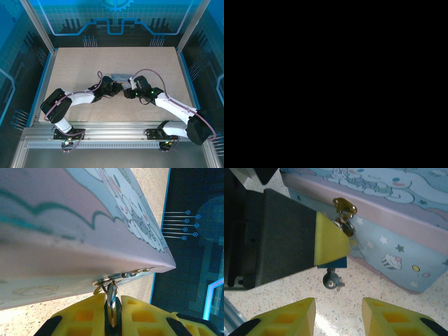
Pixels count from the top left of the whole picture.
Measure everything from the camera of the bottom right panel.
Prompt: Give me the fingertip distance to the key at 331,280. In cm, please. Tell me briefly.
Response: Something like 2.4 cm.

